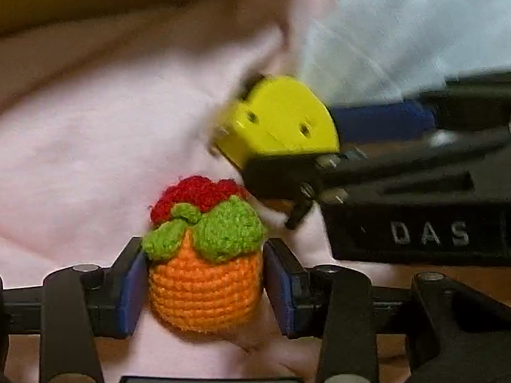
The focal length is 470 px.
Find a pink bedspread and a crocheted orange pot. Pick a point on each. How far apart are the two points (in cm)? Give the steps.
Pink bedspread: pixel (19, 158), depth ≈ 15.3 cm
Crocheted orange pot: pixel (203, 252), depth ≈ 12.9 cm
Difference across the image ≈ 6.9 cm
Depth difference = 15.3 - 12.9 = 2.4 cm
Straight-line distance = √(difference across the image² + depth difference²) = √(6.9² + 2.4²) = 7.3 cm
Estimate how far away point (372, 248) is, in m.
0.106
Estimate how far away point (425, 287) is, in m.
0.088
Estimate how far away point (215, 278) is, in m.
0.129
